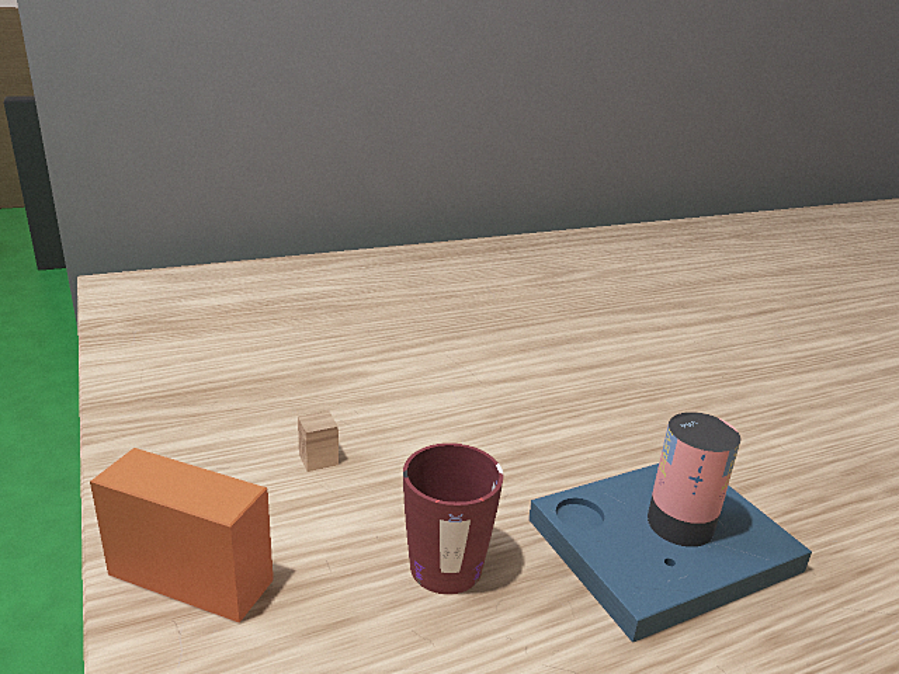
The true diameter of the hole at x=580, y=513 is 1.0 inches.
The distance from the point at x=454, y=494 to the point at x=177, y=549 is 5.2 inches.
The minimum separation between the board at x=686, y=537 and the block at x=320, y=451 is 4.6 inches.
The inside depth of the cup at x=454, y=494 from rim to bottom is 2.0 inches.
